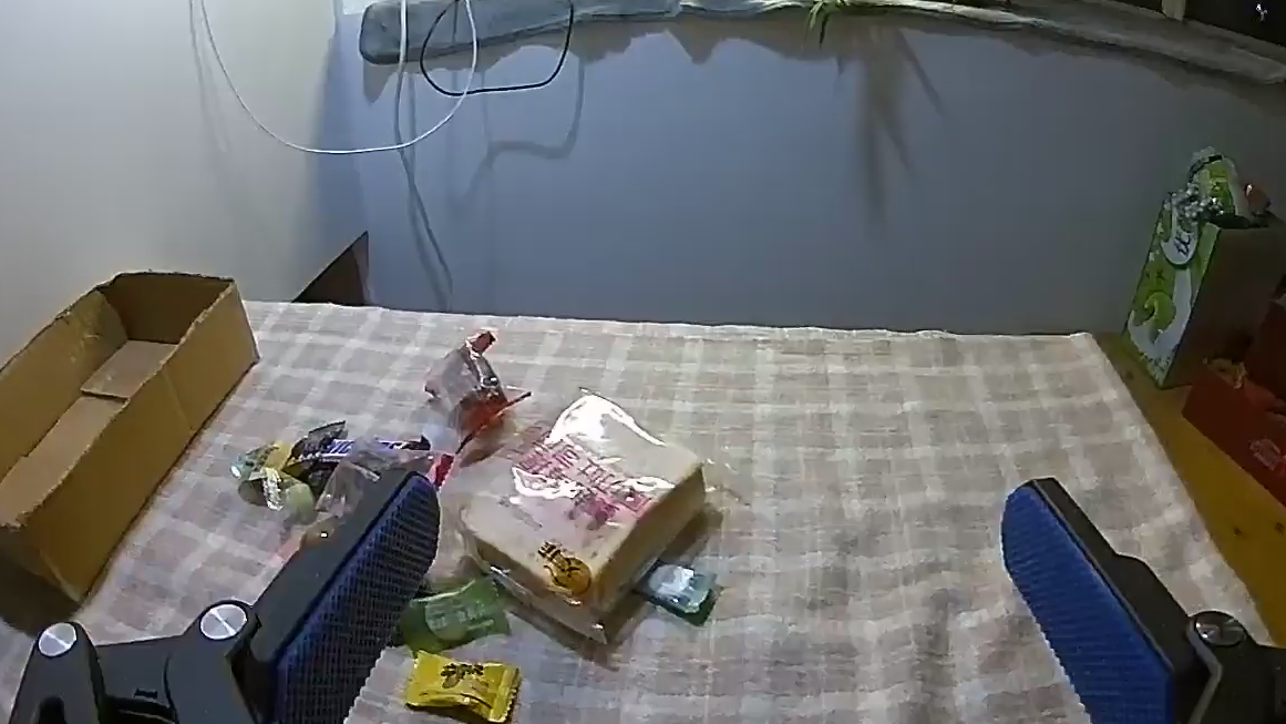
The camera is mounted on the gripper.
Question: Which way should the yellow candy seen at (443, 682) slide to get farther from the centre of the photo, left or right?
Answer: left

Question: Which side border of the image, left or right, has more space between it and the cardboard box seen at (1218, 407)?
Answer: left

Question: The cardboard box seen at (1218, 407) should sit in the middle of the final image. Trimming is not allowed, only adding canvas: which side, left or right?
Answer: right

